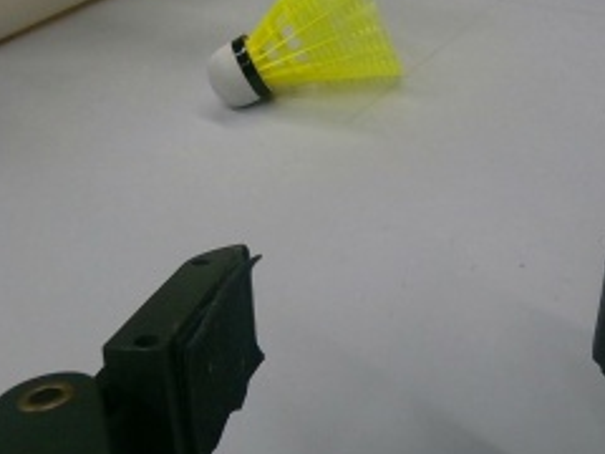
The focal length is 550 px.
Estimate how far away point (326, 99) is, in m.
0.24
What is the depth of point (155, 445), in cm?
7.0
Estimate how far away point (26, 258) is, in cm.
19.4
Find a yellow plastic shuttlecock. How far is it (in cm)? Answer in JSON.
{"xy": [318, 41], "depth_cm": 22.7}
